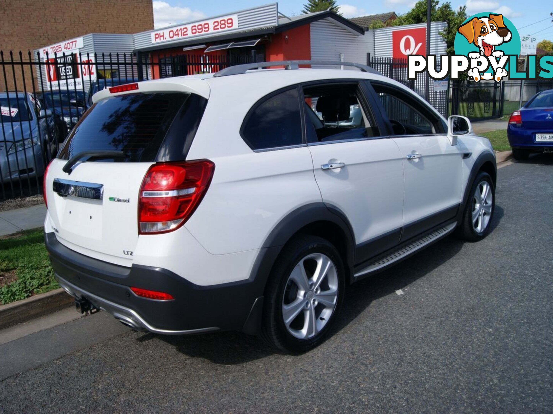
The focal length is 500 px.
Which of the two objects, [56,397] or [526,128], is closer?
[56,397]

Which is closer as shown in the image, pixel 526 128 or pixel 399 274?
pixel 399 274

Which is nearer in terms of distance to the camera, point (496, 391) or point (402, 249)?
point (496, 391)

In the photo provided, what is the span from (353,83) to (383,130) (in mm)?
448

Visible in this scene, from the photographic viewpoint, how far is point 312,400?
280 cm

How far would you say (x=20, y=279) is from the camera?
4.29m

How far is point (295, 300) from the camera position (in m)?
3.20

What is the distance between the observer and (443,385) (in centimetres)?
289

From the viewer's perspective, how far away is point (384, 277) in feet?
15.2

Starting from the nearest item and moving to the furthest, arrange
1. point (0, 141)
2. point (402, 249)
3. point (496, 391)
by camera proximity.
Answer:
point (496, 391), point (402, 249), point (0, 141)

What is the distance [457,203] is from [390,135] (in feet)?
4.45

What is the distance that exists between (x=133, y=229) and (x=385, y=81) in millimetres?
2542

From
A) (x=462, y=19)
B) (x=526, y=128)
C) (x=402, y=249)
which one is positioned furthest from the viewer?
(x=462, y=19)

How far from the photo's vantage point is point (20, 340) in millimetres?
3702

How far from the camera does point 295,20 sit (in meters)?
20.4

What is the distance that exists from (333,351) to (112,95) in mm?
2277

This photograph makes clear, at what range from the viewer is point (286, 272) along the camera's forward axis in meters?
3.02

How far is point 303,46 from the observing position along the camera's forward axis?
21.3 metres

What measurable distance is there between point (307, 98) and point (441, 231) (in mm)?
2014

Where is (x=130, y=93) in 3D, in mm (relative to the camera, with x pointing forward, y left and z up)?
(3215, 941, 734)

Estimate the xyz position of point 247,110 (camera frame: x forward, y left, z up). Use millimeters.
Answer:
(3000, 178, 580)

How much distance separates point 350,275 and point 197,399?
1.41 meters

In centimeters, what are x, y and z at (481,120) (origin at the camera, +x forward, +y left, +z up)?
(2034, -835, 354)
